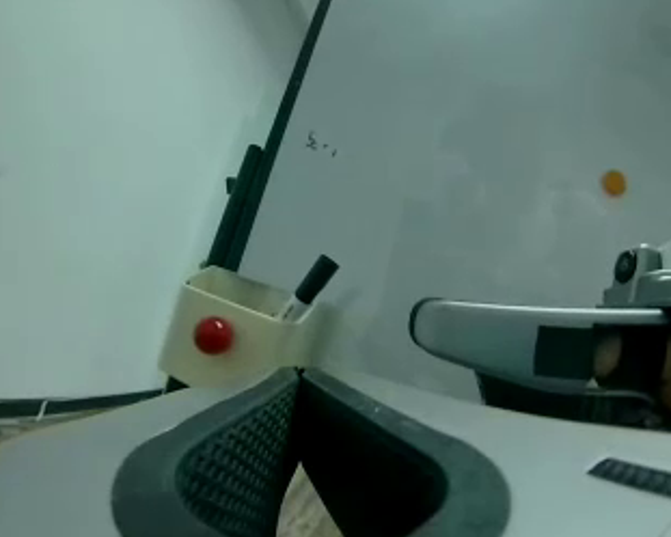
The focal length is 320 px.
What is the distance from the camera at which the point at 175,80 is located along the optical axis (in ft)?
4.922

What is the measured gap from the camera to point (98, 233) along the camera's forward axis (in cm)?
136.8

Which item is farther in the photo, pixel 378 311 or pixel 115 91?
pixel 115 91

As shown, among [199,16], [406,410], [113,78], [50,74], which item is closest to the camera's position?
[406,410]

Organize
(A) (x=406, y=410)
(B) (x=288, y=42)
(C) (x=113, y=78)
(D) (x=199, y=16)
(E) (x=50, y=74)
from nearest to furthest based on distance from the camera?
(A) (x=406, y=410)
(E) (x=50, y=74)
(C) (x=113, y=78)
(D) (x=199, y=16)
(B) (x=288, y=42)

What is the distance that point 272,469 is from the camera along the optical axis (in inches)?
3.71

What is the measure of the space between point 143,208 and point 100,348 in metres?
0.840

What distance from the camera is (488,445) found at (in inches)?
2.78

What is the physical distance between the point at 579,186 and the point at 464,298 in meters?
0.199

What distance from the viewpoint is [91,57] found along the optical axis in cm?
102.2

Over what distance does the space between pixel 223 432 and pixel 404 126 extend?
398 mm

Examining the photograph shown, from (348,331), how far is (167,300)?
75.81 inches

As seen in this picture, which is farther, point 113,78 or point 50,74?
point 113,78

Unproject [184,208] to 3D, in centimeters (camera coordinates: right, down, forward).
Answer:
(-94.0, -36.1, 186.5)

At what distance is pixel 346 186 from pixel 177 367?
10.61 inches

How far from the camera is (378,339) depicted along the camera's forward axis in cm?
35.4

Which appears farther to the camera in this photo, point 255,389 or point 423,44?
point 423,44

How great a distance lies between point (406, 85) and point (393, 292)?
0.275 m

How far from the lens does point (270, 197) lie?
397 mm

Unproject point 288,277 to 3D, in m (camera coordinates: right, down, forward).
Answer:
(-0.055, 0.011, 0.379)

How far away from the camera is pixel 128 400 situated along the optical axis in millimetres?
1876

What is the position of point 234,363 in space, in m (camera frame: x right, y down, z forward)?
(-0.083, 0.082, 0.265)

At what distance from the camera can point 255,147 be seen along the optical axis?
1.324 feet
